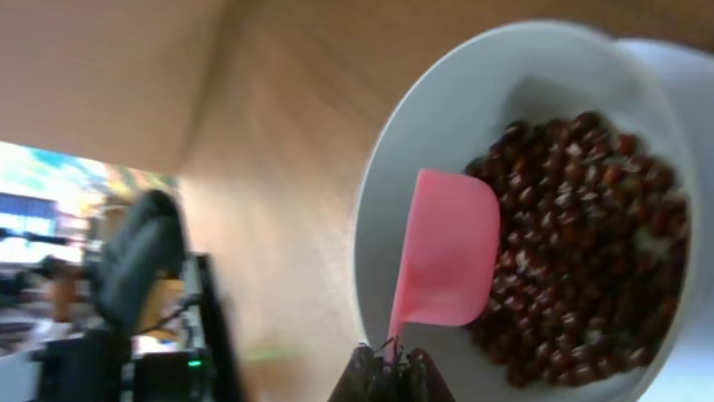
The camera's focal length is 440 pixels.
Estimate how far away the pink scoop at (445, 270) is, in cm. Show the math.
Physical span ≈ 4.3 cm
Edges: (437, 324), (462, 174)
Span in pixels = √((462 - 437)² + (324 - 174)²) = 152 px
Depth = focal length × physical span / span in pixels = 440 × 4.3 / 152 = 12.4 cm
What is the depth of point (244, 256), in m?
0.521
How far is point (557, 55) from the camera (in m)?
0.124
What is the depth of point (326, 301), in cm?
35.6
